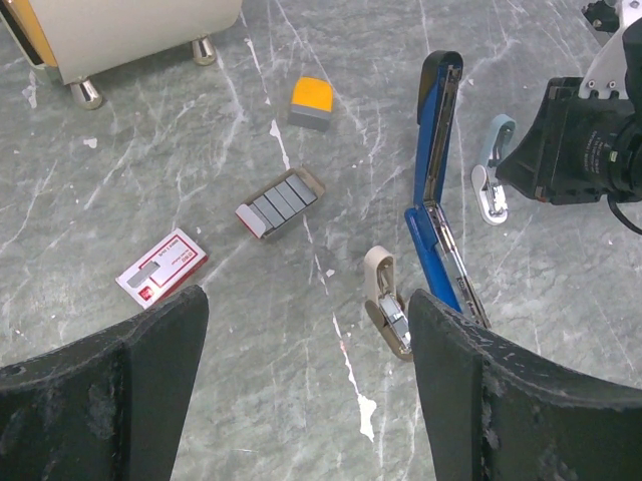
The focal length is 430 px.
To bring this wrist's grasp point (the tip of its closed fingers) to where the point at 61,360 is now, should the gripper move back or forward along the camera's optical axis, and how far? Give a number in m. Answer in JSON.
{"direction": "back", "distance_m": 0.067}

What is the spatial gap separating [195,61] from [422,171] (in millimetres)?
271

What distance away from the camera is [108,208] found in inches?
15.51

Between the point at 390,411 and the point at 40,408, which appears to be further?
the point at 390,411

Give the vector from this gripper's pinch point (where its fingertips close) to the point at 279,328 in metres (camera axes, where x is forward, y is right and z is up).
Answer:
(0.236, -0.032, -0.060)

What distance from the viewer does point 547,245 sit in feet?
1.551

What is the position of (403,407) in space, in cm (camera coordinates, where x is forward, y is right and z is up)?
(38.1, 7.3, -14.8)

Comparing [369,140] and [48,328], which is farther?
[369,140]

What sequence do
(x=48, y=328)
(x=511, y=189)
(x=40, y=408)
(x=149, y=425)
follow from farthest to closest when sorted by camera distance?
(x=511, y=189), (x=48, y=328), (x=149, y=425), (x=40, y=408)

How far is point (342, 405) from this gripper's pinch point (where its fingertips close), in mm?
256

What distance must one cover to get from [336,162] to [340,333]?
178 millimetres

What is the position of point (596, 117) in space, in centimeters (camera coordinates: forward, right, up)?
(32.2, 20.7, 9.2)

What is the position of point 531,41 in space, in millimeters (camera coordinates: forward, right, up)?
(589, 289, 274)

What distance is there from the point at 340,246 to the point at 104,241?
0.215 meters

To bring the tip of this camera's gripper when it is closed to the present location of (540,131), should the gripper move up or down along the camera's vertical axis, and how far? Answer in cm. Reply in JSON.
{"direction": "up", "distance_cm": 11.1}

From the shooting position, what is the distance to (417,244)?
437mm

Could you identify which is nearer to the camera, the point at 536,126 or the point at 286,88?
the point at 536,126

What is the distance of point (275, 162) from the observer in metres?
0.444

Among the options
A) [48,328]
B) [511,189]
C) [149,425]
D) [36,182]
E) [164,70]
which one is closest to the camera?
[149,425]

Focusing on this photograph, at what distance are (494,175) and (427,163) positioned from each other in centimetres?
10.8

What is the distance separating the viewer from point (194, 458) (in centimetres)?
33.6

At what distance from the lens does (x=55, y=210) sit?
38.4cm

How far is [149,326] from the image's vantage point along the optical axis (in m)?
0.101

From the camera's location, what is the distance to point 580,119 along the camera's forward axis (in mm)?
329

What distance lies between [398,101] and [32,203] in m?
0.389

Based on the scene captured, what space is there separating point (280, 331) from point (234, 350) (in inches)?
1.69

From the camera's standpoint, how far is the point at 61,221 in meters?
0.381
